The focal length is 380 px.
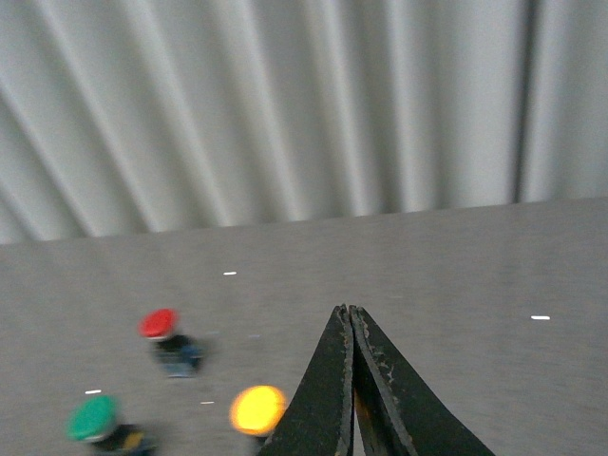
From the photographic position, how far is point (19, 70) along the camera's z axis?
0.598 meters

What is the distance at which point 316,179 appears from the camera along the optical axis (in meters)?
0.659

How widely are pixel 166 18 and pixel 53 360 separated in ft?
1.613

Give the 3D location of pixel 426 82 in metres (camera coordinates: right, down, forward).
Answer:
(0.172, -0.213, 0.532)

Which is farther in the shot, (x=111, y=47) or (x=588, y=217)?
(x=111, y=47)

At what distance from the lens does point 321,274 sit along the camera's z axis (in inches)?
21.01

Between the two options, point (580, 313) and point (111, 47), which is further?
point (111, 47)

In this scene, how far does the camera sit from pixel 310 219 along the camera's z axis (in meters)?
0.678

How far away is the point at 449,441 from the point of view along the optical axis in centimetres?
5.7

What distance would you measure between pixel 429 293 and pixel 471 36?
1.104ft

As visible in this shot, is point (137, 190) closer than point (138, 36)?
No

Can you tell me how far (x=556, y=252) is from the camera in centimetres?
46.2

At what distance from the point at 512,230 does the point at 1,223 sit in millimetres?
972

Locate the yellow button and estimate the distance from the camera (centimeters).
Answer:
(256, 409), 28.4 centimeters

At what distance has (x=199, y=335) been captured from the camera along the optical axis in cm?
48.0

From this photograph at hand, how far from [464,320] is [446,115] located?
316 mm

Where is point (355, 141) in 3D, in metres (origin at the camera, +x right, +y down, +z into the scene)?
(0.079, -0.141, 0.584)

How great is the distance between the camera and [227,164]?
66.1 cm
